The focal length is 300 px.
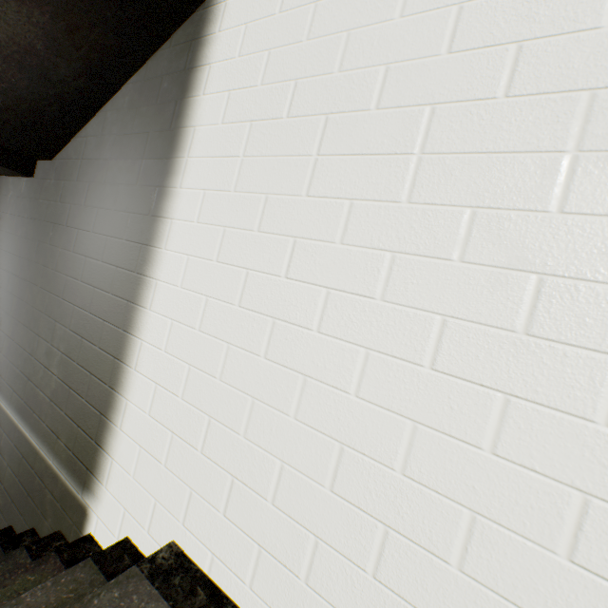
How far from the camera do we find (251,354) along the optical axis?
126 centimetres

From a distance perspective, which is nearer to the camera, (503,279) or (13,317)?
(503,279)

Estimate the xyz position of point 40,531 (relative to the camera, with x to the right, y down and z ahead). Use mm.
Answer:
(-1687, 1456, 1945)

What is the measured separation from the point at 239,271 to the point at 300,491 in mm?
896

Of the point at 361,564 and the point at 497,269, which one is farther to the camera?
the point at 361,564

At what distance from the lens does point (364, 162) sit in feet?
3.61

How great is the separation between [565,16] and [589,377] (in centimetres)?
98

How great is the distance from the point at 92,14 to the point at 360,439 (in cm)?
248

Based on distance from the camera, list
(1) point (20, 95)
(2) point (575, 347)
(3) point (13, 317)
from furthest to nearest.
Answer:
1. (3) point (13, 317)
2. (1) point (20, 95)
3. (2) point (575, 347)

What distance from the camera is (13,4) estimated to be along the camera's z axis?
5.02 ft

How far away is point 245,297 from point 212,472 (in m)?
0.76

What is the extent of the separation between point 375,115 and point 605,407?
3.61 ft

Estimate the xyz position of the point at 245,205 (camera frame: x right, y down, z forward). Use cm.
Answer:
(-26, -44, 137)

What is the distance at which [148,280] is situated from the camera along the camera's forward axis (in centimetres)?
166

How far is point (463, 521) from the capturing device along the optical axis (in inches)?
33.0

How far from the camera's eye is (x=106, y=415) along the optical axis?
1.72 meters

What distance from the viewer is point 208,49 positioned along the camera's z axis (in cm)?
162

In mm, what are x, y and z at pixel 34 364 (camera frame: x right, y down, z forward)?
(-1981, 444, 2236)

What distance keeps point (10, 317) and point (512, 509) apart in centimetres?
350

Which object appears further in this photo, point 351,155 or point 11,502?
point 11,502

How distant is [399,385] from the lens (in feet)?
3.15

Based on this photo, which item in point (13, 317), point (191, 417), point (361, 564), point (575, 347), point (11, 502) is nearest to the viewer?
point (575, 347)

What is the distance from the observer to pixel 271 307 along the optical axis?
1236 millimetres
